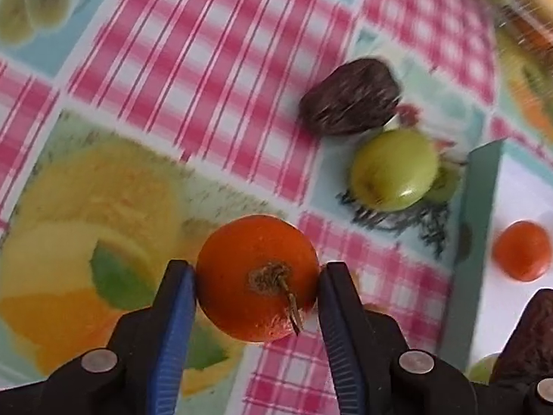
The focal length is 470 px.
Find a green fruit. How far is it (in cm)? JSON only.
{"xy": [393, 173], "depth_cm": 20.9}
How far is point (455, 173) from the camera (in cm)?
27.2
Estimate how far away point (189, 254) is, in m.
0.19
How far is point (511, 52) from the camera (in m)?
0.34
